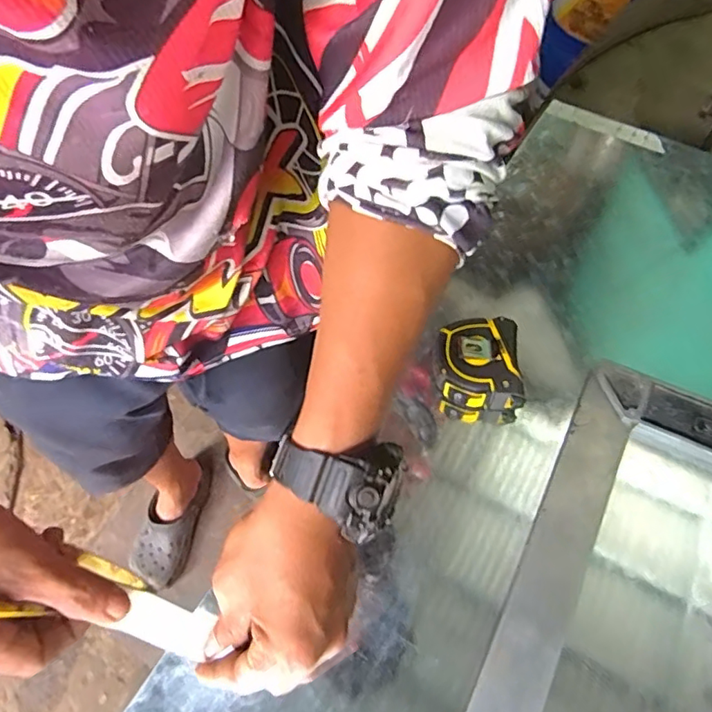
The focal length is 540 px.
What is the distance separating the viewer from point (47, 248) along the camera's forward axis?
353mm

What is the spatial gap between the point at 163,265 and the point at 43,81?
19.0cm

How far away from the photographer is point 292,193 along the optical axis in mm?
483

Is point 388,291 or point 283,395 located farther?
point 283,395

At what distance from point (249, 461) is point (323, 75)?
3.036 ft

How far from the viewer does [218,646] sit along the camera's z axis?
32.0 cm

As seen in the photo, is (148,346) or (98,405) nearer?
(148,346)

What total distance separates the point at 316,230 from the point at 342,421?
0.879 ft

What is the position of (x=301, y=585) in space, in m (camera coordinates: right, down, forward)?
(-0.028, 0.117, 0.274)

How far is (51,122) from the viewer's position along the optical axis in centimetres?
23.6

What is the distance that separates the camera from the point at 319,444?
0.29 m

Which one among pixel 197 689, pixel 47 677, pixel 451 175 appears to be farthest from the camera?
pixel 47 677

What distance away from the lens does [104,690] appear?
1059 mm

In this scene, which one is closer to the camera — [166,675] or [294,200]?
[166,675]

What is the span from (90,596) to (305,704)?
0.509 feet

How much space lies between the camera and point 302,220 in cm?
50.3

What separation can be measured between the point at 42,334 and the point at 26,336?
0.051 feet

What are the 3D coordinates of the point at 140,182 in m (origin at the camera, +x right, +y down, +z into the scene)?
(-0.115, -0.093, 0.294)

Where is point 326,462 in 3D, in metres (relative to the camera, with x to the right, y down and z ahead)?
(-0.015, 0.056, 0.283)

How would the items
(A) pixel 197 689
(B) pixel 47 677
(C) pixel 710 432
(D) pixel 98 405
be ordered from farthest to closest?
(B) pixel 47 677 → (D) pixel 98 405 → (C) pixel 710 432 → (A) pixel 197 689

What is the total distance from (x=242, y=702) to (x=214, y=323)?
312 millimetres

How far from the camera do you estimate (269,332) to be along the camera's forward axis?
1.945ft

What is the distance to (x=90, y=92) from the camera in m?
0.23
